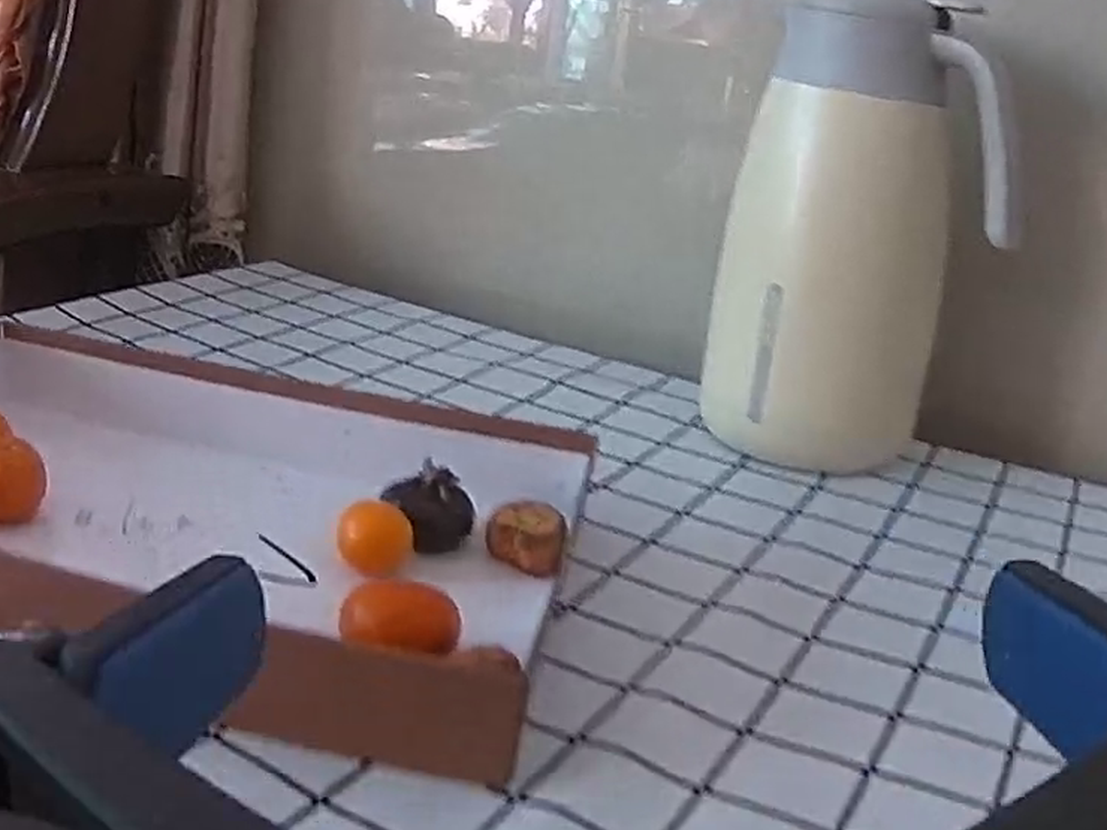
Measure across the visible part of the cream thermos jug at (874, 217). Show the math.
Real size ≈ 27.7 cm
Edges: (815, 470), (926, 0)
Size in pixels = √((926 - 815)² + (470 - 0)²) = 483 px
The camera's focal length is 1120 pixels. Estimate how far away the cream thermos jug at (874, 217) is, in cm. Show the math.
Depth = focal length · real size / size in pixels = 1120 · 27.7 / 483 = 64.2 cm
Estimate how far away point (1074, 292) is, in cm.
69.9
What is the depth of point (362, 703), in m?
0.33
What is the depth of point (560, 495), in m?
0.54
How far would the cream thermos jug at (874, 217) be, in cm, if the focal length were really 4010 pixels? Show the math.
Depth = focal length · real size / size in pixels = 4010 · 27.7 / 483 = 230.0 cm
